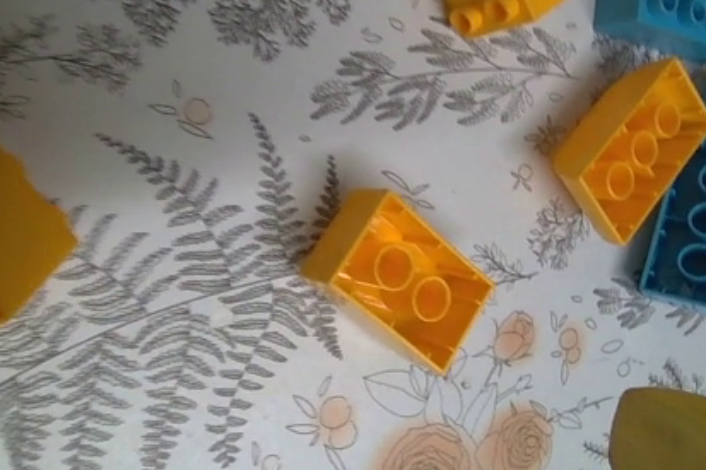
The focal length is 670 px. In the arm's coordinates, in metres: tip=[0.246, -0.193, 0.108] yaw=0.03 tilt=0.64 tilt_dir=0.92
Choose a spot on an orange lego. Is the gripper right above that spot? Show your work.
Orange lego: at (376, 255)
Where the gripper would land: (134, 319)
Gap right in the image: about 0.063 m
Gap up in the image: about 0.016 m
Image right, in the arm's axes = (cos(yaw), sin(yaw)) = (cos(0.03), sin(0.03)) = (1.000, 0.030)
Image up, in the arm's axes = (-sin(yaw), cos(yaw)) = (-0.030, 1.000)
Move = gap right * image right + gap up * image up = 0.063 * (1.000, 0.030) + 0.016 * (-0.030, 1.000) = (0.063, 0.018) m
New position = tip + move = (0.246, -0.193) + (0.063, 0.018) = (0.309, -0.175) m
Length of the move = sqrt(0.063^2 + 0.018^2) = 0.066 m
Lined up (within 0.02 m)? 0.066 >= 0.02, so no
